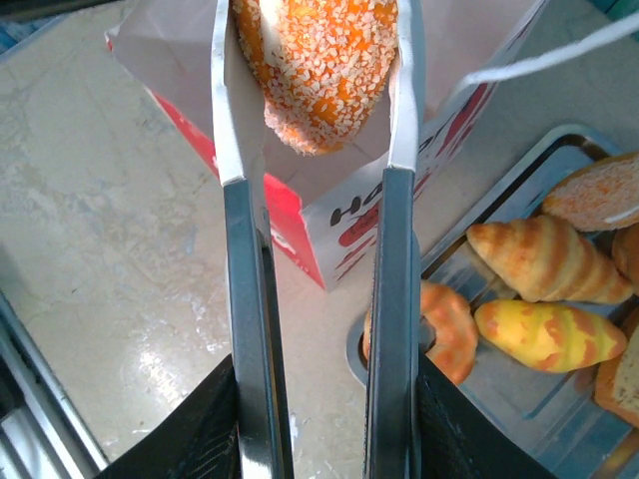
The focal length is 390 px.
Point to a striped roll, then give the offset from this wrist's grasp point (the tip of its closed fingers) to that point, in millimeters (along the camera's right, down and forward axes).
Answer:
[548,334], offset (196, 51, 238)

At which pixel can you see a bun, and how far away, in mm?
[319, 70], 111 mm

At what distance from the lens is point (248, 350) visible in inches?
3.09

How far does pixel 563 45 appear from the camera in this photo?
0.436 meters

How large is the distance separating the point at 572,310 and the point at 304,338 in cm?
24.6

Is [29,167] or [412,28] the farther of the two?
[29,167]

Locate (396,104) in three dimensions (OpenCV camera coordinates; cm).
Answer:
(1.9, -3.2, 9.4)

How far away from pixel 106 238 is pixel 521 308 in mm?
415

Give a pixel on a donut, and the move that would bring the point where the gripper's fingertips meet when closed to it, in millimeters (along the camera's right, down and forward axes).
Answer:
[449, 314], offset (116, 37, 257)

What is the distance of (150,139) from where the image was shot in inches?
16.97

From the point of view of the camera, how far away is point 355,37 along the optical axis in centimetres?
10.6

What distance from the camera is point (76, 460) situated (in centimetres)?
36.6

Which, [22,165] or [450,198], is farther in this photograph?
[22,165]

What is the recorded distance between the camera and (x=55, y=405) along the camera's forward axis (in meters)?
0.378

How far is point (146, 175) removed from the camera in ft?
1.387

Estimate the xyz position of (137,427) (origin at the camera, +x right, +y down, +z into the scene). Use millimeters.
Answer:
(-174, 182, 370)

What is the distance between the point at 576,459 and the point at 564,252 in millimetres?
188

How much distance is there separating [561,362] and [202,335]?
0.328 m

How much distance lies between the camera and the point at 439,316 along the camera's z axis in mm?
353

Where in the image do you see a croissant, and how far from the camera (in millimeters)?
(544, 260), 337 millimeters

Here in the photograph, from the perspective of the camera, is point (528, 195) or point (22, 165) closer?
point (528, 195)
